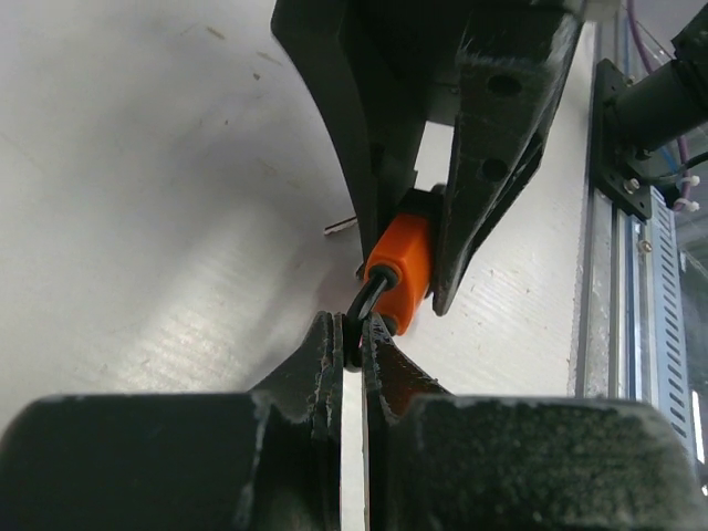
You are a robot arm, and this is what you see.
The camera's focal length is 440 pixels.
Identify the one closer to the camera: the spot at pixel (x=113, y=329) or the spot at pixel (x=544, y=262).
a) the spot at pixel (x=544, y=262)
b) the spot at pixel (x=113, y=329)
b) the spot at pixel (x=113, y=329)
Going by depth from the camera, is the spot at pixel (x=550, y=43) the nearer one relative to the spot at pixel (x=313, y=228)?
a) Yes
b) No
a) Yes
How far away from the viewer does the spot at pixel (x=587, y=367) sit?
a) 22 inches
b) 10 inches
b) 10 inches
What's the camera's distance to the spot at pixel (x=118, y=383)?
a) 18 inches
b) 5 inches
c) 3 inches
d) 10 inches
b) 5 inches
